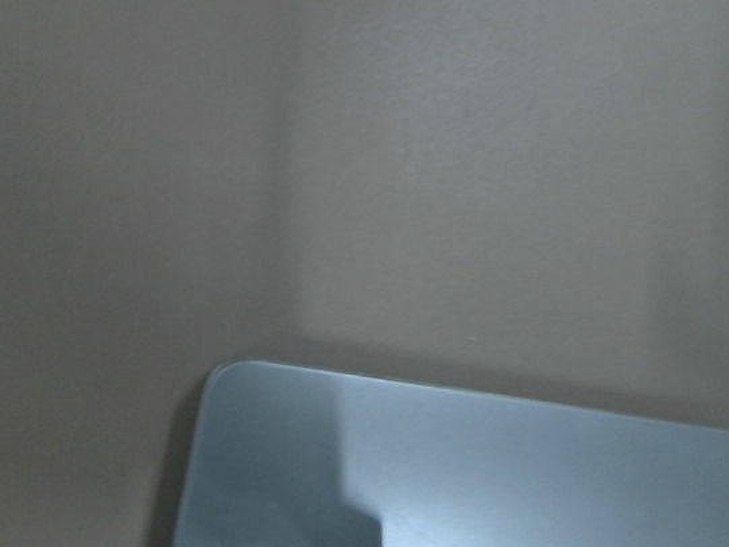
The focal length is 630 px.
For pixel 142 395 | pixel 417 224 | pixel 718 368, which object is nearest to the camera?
pixel 142 395

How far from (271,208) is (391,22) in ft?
0.210

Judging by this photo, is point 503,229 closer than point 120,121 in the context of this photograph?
No

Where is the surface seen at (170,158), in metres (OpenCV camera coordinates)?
(-0.050, -0.029, 0.161)

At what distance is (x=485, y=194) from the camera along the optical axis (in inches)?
7.34

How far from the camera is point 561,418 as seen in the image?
184 millimetres

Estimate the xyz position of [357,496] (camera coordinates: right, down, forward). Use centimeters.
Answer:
(-0.2, 6.0, 16.6)

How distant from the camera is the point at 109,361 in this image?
156 millimetres

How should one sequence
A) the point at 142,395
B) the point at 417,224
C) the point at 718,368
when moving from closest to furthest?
1. the point at 142,395
2. the point at 417,224
3. the point at 718,368

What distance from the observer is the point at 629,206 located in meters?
0.201

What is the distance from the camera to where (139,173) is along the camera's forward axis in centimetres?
15.9

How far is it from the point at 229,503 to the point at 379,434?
42 mm

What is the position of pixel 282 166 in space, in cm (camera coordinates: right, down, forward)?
(-2.2, -2.9, 16.9)

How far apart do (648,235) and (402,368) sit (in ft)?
0.309

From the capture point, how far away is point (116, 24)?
0.520ft

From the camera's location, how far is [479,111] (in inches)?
7.35

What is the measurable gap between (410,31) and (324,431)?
0.377 feet

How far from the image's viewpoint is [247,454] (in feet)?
0.524

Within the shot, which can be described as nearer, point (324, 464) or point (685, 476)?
point (324, 464)

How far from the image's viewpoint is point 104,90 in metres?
0.157

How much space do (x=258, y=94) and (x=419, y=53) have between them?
49 millimetres

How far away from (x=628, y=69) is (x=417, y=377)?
121mm
